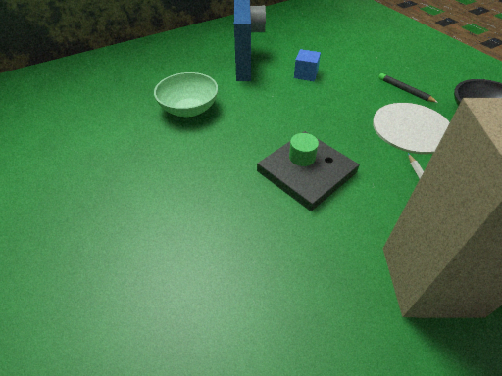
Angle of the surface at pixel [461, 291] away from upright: 0 degrees
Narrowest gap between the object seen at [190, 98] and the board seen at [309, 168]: 116 mm
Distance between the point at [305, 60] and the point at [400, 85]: 150 mm
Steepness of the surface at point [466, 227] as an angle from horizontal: 90 degrees
